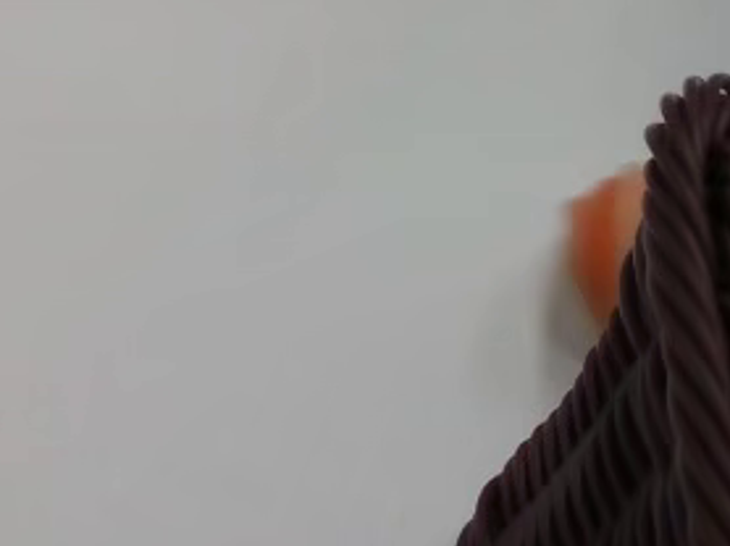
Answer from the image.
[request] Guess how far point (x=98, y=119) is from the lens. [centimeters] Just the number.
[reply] 57.8
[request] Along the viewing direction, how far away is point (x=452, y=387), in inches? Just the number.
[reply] 18.4
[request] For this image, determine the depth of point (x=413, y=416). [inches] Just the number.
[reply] 18.3
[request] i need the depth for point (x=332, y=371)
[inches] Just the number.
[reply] 19.0
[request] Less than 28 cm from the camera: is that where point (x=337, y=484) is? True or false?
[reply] False.
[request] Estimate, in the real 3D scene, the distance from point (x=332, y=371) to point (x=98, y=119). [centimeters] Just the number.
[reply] 15.5
